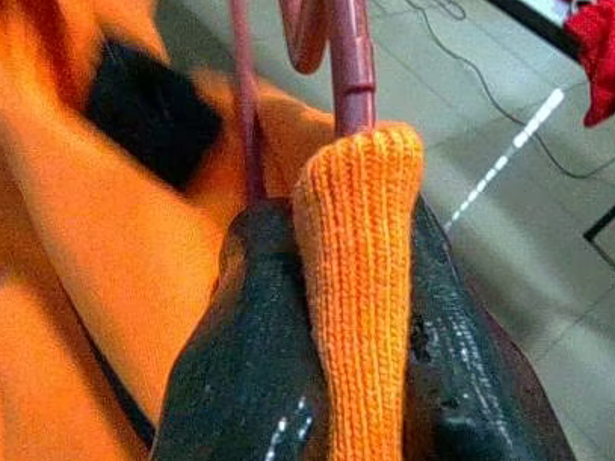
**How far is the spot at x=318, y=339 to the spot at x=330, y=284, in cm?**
0.6 centimeters

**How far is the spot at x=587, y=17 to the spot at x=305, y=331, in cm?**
67.0 centimeters

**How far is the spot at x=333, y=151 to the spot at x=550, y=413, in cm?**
3.4 centimeters

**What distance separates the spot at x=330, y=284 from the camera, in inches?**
2.4 inches

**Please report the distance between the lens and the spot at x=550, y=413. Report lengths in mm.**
63 millimeters

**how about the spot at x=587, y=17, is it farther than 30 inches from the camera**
No

